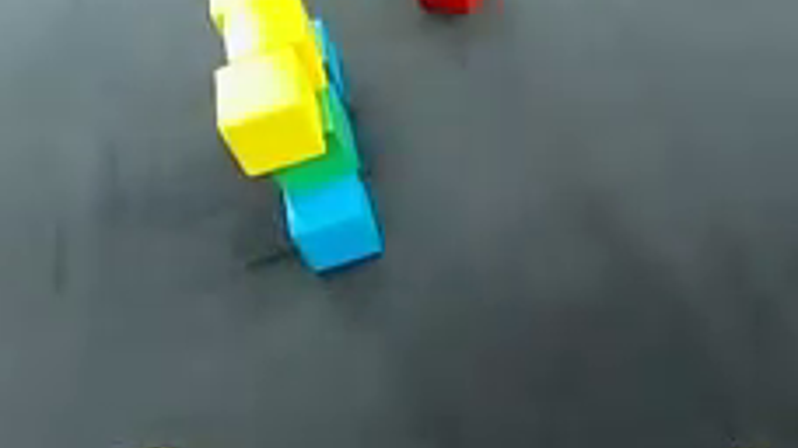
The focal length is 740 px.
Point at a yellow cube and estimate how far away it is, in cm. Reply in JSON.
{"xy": [267, 110], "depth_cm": 24.3}
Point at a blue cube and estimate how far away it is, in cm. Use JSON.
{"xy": [330, 218], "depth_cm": 28.6}
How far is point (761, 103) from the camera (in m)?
0.32
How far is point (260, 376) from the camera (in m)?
0.29
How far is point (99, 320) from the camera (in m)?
0.32
